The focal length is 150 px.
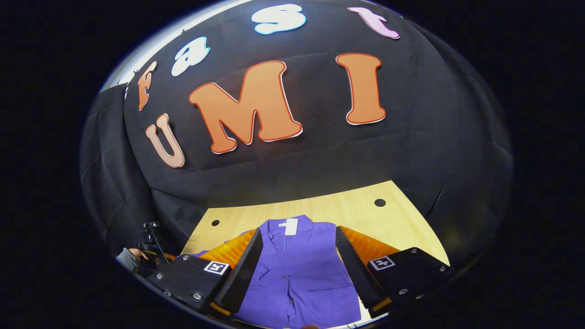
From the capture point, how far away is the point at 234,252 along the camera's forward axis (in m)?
0.09

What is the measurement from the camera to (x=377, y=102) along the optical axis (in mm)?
404

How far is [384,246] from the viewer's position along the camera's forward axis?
0.09m

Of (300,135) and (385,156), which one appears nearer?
(300,135)

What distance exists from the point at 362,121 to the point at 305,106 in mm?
209

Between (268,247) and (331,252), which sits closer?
(331,252)

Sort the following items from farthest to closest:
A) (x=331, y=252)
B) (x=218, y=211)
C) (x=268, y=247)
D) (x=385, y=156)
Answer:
(x=218, y=211), (x=385, y=156), (x=268, y=247), (x=331, y=252)

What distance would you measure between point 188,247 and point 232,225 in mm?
323

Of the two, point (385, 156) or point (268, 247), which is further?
point (385, 156)

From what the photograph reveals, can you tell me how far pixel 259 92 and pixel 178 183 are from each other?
0.73 metres

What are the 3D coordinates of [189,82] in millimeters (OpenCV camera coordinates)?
(-397, -376, 354)

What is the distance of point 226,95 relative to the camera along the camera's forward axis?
0.39 m

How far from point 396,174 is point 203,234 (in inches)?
43.48

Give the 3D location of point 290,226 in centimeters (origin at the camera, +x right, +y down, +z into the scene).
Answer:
(-1.3, 28.0, 58.0)

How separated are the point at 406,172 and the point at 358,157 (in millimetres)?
337

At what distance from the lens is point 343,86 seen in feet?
1.25

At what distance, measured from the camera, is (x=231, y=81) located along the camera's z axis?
0.37 metres

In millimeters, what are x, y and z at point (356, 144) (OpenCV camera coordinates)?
(245, -108, 525)

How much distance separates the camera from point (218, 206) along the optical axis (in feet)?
2.67

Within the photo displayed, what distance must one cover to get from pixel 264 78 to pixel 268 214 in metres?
0.67

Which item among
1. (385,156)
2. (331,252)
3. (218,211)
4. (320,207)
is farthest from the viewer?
(218,211)

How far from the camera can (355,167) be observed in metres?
0.61

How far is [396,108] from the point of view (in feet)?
1.35
